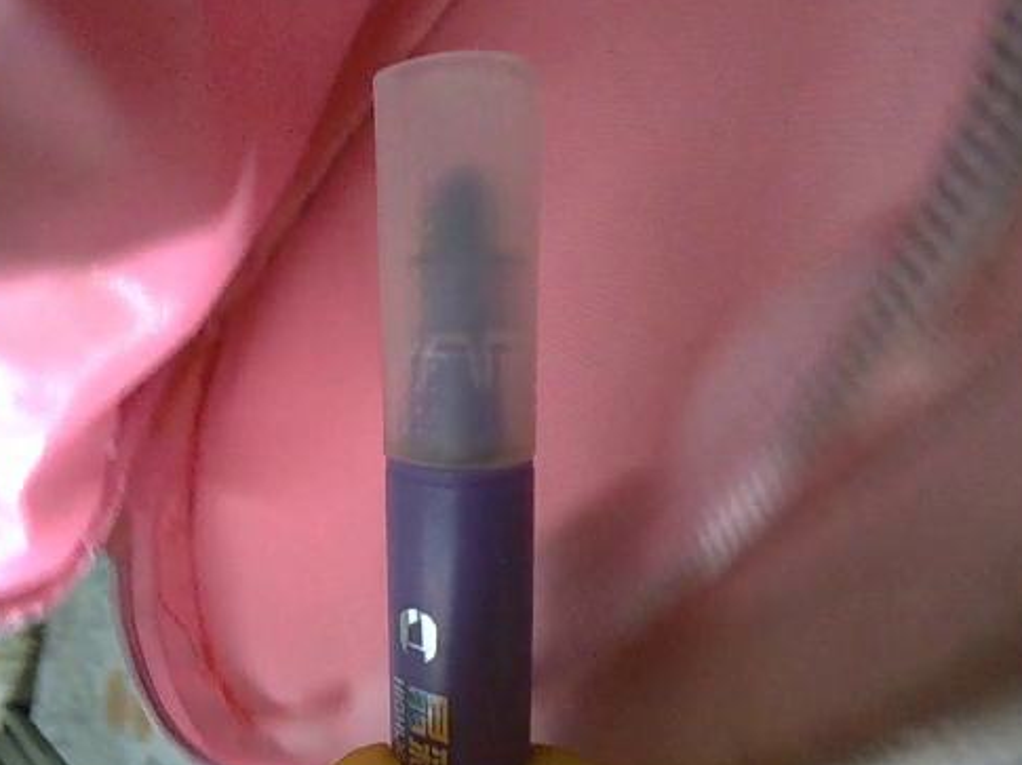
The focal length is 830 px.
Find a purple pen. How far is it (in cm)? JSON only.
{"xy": [456, 114], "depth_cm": 7.3}
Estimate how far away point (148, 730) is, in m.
0.468
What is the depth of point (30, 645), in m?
0.674
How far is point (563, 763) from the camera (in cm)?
8.6
